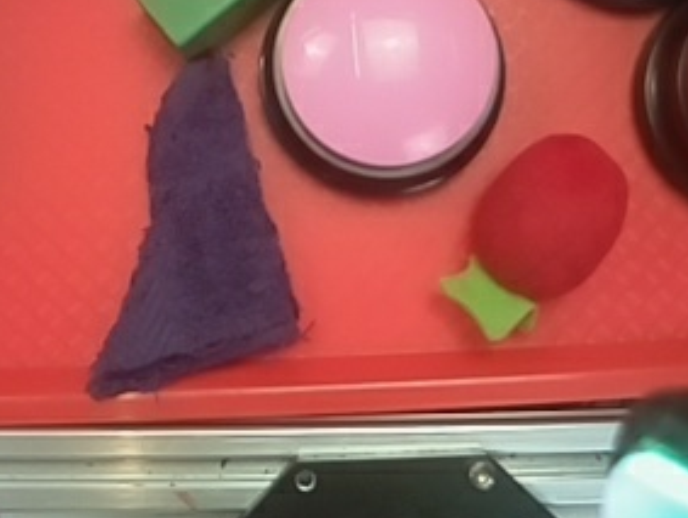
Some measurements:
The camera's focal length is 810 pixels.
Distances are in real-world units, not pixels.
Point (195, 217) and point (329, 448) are 3.7 inches apart.
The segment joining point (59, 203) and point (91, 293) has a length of 1.4 inches.
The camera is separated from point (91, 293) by 11.4 inches.
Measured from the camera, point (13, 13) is 11.3 inches away.
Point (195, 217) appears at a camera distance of 11.1 inches.
